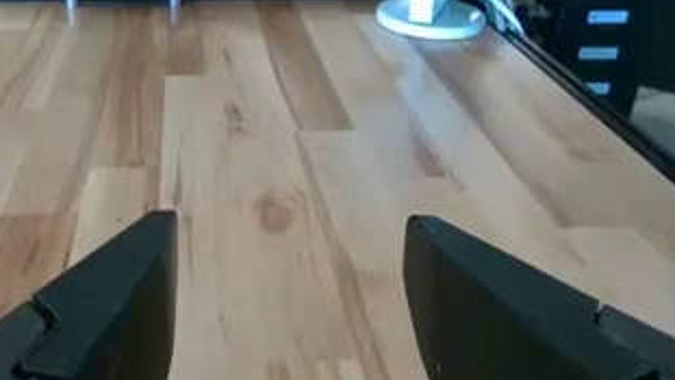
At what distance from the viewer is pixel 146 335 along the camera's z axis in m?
0.082

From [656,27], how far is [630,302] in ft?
1.943

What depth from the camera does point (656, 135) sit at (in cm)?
51.4

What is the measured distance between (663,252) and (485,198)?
9.5 cm

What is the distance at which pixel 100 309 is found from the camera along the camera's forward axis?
0.070 meters

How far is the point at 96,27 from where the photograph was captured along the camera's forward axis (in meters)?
0.640

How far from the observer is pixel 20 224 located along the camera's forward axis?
36.9cm

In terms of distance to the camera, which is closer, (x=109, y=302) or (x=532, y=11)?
(x=109, y=302)

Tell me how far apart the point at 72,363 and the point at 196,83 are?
506 mm

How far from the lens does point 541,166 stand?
0.475m

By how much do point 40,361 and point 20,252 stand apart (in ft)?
1.056

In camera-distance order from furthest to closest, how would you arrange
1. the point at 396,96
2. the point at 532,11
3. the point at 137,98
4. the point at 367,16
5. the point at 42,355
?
the point at 532,11 > the point at 367,16 > the point at 396,96 > the point at 137,98 > the point at 42,355

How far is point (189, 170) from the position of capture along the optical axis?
0.435 metres

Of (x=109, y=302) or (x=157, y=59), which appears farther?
(x=157, y=59)

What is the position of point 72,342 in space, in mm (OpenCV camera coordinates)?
(-24, 14, 63)

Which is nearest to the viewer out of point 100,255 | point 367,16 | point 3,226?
point 100,255

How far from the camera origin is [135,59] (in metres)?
0.578

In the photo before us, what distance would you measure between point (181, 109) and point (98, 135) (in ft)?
0.228

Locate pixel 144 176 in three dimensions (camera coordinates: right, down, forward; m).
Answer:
(-0.120, -0.008, 0.423)

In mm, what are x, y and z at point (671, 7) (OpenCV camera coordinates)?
(382, -213, 854)

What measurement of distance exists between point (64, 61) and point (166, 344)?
0.534m

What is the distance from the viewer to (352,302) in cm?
34.4

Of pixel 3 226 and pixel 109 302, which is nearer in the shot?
pixel 109 302
